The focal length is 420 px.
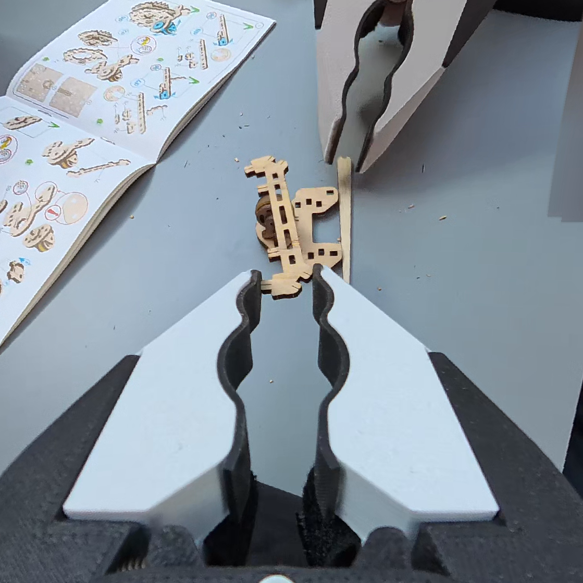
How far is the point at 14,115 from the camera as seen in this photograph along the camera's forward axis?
29.2 cm

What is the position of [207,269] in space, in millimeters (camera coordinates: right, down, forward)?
(-49, -12, 239)

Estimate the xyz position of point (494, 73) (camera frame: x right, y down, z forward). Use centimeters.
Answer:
(13.5, -14.5, 29.0)

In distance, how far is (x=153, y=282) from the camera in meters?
0.24

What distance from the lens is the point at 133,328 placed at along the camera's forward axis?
226 millimetres

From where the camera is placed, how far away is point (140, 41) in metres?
0.33

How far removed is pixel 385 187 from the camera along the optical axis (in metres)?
0.26

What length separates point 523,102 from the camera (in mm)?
276

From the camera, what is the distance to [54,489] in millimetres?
65

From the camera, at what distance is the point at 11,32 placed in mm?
346

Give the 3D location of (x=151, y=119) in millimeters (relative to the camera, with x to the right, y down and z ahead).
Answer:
(-94, -113, 283)

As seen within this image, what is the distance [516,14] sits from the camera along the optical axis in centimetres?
31.3
